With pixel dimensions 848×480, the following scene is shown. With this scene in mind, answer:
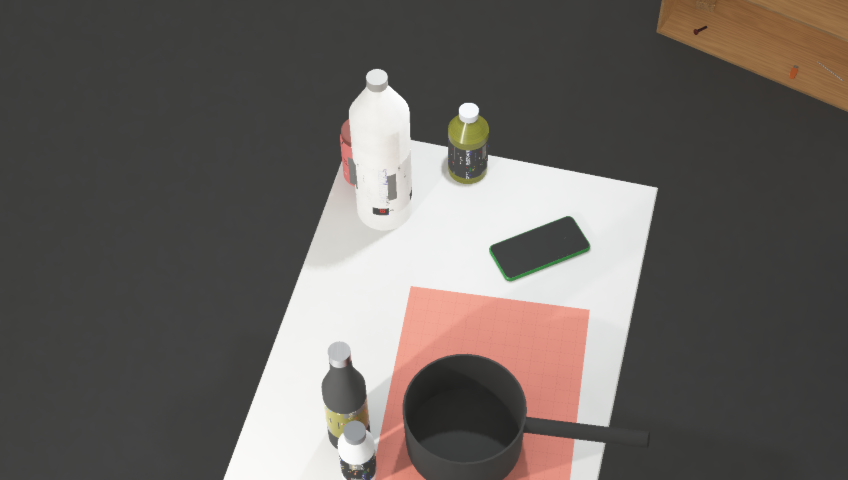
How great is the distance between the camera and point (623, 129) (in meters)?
3.417

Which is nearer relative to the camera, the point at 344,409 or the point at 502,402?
the point at 344,409

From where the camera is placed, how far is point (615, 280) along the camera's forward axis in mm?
2137

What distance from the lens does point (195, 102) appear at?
11.434 feet

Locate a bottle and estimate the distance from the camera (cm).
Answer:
(468,145), 216.4 cm

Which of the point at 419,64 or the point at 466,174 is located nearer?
the point at 466,174

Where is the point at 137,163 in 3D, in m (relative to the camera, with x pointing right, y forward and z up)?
(-0.692, 3.377, 0.185)

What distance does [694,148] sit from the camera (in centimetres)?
338.0

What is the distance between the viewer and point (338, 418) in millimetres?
1895

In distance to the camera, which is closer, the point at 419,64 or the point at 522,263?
the point at 522,263

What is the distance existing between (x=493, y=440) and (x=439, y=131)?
5.064ft

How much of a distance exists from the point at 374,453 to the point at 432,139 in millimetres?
1603

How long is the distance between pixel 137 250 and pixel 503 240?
1318 mm

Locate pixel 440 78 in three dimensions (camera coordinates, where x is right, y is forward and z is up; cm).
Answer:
(4.1, 351.9, 40.6)

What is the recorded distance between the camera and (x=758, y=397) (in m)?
2.990

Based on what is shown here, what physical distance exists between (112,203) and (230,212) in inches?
11.16

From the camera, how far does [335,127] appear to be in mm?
3433

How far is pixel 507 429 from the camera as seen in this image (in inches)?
78.32
